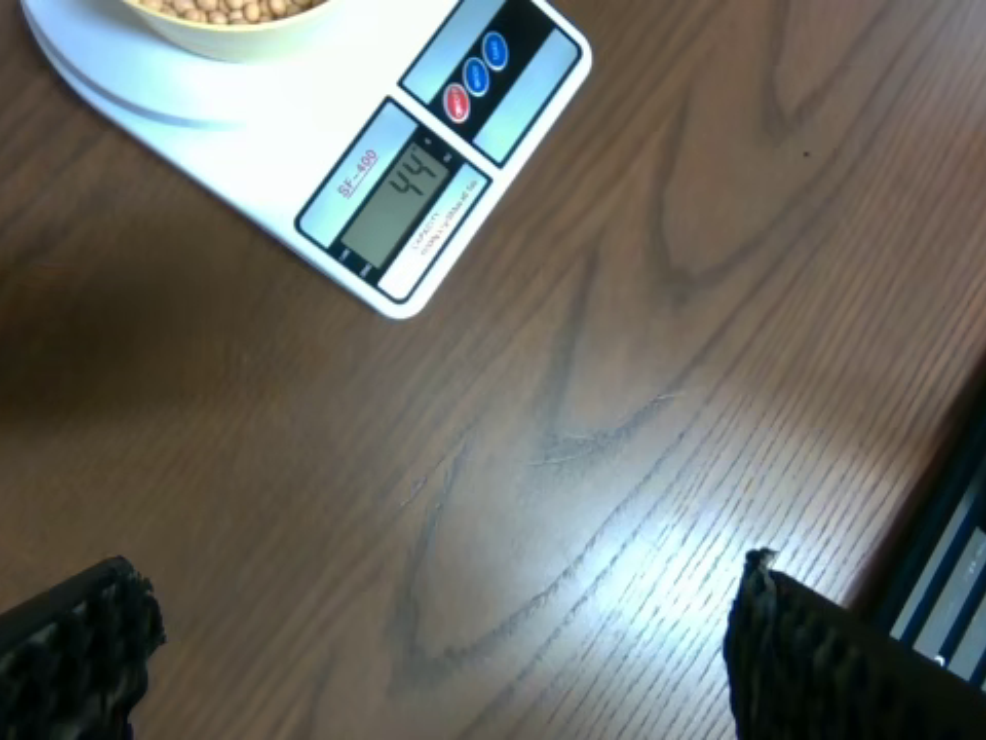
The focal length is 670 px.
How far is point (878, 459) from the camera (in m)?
0.319
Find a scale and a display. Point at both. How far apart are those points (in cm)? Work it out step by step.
Scale: at (364, 140), depth ≈ 27.1 cm
Display: at (413, 177), depth ≈ 27.7 cm
Difference in the image plane ≈ 2.4 cm
Depth difference = 27.7 - 27.1 = 0.6 cm
Distance = √(difference in the image plane² + depth difference²) = √(2.4² + 0.6²) = 2.5 cm
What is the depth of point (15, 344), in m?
0.270
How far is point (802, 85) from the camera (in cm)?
32.3
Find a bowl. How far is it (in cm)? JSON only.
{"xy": [272, 40], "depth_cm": 22.3}
